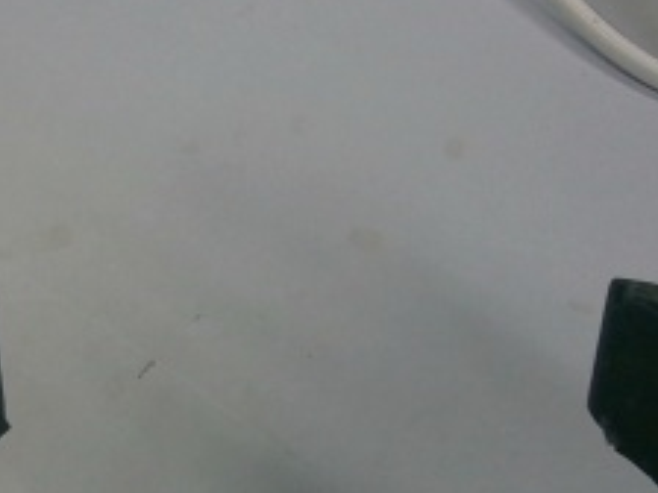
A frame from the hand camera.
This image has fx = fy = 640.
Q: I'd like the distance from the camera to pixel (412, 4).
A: 0.231 m.
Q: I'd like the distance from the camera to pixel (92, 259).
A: 0.173 m.
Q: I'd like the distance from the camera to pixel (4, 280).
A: 0.168 m.
